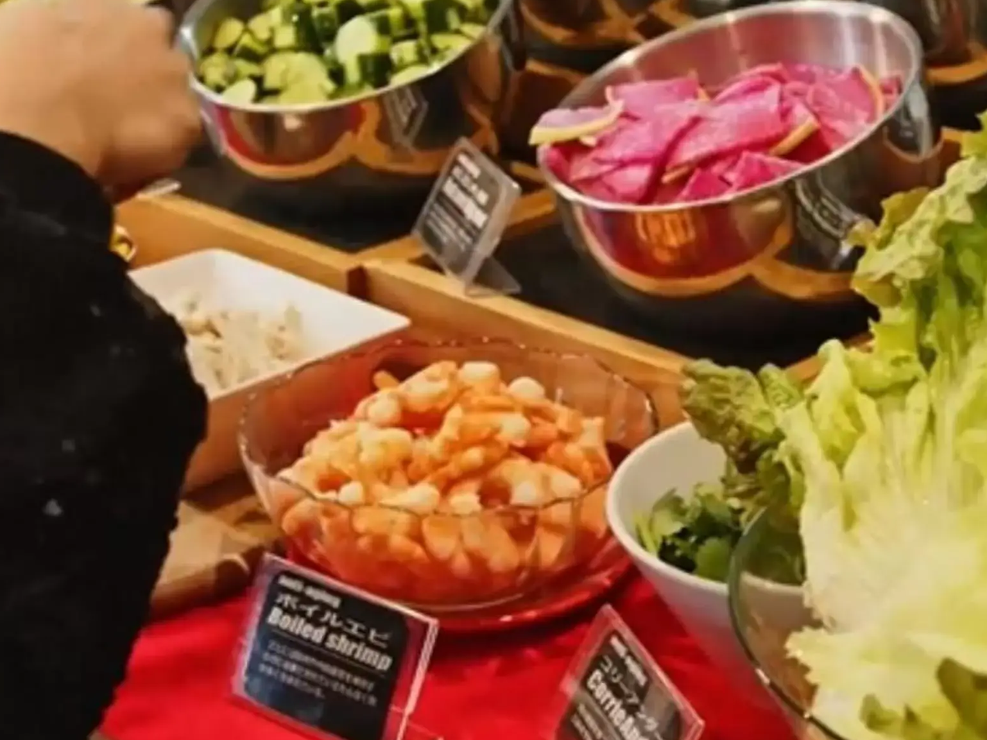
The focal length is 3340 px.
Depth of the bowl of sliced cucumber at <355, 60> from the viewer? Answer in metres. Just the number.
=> 1.97
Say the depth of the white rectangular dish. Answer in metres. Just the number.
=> 1.87
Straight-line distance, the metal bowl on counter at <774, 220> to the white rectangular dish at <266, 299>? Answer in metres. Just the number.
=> 0.31
